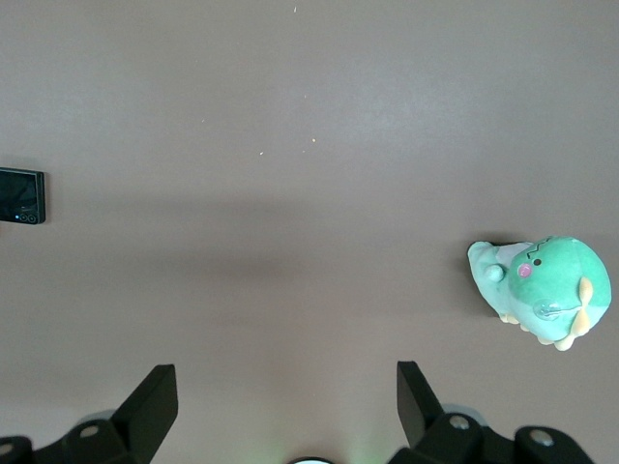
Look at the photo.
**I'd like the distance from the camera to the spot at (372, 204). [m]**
0.572

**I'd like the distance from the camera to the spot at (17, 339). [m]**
0.652

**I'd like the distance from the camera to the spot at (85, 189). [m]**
0.587

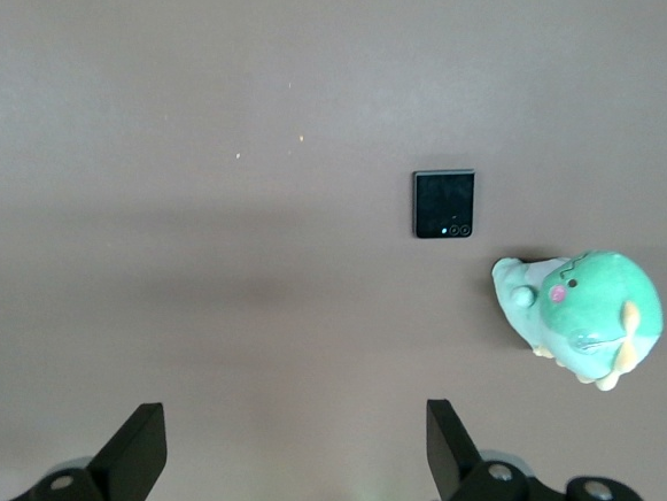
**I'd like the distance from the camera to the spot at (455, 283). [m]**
0.577

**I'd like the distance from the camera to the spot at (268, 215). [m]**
0.560

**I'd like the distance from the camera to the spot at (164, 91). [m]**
0.528

